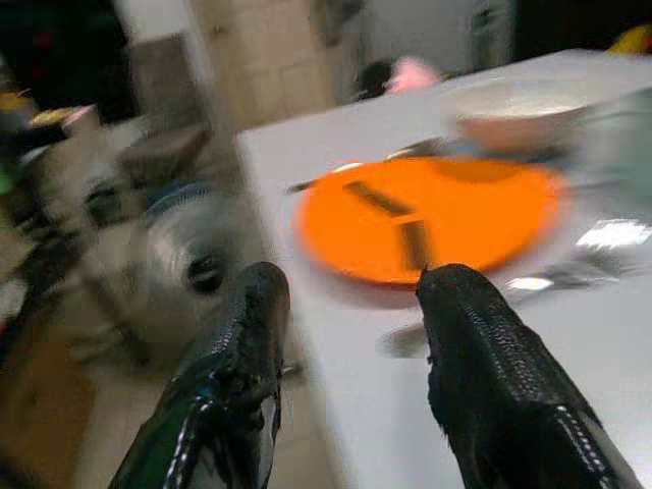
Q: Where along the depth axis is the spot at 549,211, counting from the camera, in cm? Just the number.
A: 32.7
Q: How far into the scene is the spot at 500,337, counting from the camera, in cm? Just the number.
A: 6.7
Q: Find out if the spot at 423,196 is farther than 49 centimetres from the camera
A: no
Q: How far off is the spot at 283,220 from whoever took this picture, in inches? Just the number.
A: 16.2
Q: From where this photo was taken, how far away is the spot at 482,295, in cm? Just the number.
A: 7.8
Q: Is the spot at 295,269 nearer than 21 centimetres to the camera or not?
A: no
